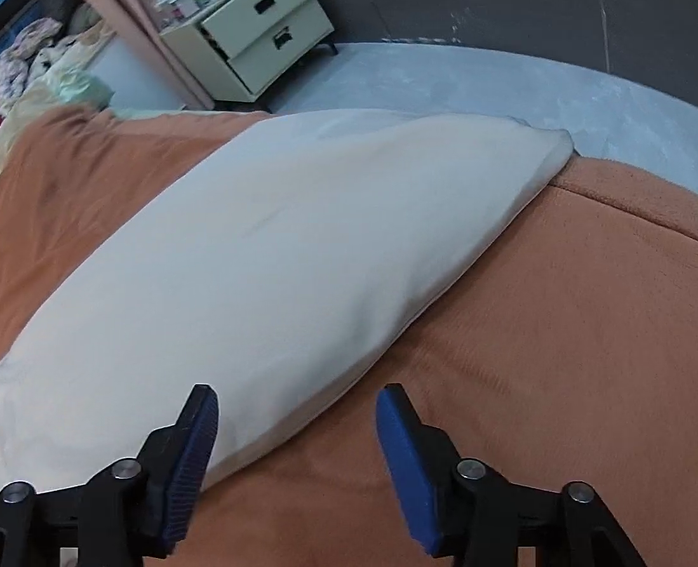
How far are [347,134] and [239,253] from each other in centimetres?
9.4

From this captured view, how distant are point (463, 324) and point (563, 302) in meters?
0.040

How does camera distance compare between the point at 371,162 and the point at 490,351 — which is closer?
the point at 490,351

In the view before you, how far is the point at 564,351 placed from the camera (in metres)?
0.122

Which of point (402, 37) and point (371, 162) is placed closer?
point (371, 162)

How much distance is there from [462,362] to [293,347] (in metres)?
0.065

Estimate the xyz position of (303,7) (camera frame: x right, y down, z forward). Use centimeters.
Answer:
(-11.0, -89.1, 103.0)

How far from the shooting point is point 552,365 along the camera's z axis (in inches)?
4.78

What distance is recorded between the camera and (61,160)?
0.450m

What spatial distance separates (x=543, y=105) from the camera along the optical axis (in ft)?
2.422

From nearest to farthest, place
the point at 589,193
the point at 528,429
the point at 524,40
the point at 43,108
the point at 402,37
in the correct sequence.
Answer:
1. the point at 528,429
2. the point at 589,193
3. the point at 43,108
4. the point at 524,40
5. the point at 402,37

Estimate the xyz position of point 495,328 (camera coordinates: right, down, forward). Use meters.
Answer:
(0.054, 0.016, 0.137)

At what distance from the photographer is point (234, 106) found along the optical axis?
1266 mm

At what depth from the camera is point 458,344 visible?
140 mm

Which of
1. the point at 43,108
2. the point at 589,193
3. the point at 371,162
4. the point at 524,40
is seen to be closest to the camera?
the point at 589,193

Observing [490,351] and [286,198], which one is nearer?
[490,351]

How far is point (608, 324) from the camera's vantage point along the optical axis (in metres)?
0.118

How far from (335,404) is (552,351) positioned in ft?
0.277

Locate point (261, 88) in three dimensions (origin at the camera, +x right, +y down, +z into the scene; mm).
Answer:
(-254, -613, 1098)

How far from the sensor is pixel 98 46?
103.2 centimetres

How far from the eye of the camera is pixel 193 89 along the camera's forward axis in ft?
3.964

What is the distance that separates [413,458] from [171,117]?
456 millimetres

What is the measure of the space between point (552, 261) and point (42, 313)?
39.6 cm
